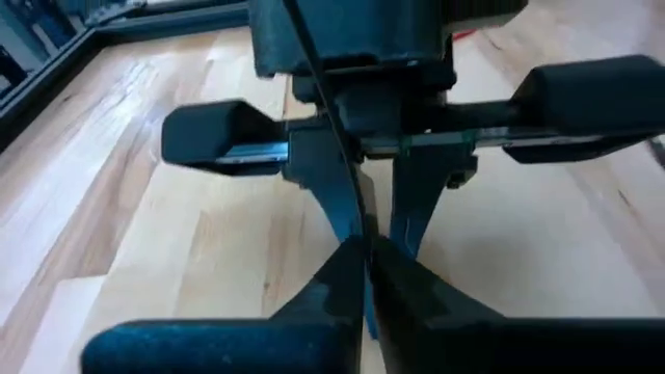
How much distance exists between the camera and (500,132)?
0.131m

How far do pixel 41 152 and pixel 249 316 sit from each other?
25.3 centimetres

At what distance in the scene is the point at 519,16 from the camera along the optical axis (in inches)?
13.45

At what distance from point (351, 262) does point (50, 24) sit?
5.258 ft

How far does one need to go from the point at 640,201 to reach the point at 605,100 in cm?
11.3

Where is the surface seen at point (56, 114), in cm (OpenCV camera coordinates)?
(-26.5, -7.2, 31.7)

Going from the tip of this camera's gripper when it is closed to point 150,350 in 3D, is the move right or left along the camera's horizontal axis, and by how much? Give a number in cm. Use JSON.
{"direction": "left", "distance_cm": 3.0}

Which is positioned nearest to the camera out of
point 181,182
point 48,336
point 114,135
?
point 48,336

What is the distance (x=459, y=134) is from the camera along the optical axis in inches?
5.04

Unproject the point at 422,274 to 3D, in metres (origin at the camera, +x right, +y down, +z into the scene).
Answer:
(0.019, 0.019, 0.075)

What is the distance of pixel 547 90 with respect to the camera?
0.109 m

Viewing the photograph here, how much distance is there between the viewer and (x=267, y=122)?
0.161 meters

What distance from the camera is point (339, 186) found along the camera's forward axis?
140 mm

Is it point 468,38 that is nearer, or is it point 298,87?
point 298,87

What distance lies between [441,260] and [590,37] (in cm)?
27.6

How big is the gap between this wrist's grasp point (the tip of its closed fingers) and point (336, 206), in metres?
0.036

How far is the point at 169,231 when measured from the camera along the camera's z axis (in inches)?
8.00

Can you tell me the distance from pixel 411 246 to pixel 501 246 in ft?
0.192

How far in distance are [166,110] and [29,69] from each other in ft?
6.930

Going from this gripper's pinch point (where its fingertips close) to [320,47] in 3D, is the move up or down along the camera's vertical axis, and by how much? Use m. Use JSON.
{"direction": "up", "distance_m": 0.055}

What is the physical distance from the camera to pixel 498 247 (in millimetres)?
170

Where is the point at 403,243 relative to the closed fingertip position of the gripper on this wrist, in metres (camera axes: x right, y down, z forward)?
(0.019, 0.004, 0.034)

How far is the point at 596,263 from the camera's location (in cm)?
15.9

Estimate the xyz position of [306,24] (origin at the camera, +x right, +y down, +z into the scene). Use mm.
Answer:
(-7, -41, 83)

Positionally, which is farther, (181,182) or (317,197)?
(181,182)

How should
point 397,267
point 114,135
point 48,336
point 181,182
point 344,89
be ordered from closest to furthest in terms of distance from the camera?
point 397,267, point 344,89, point 48,336, point 181,182, point 114,135

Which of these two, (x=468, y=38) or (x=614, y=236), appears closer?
(x=614, y=236)
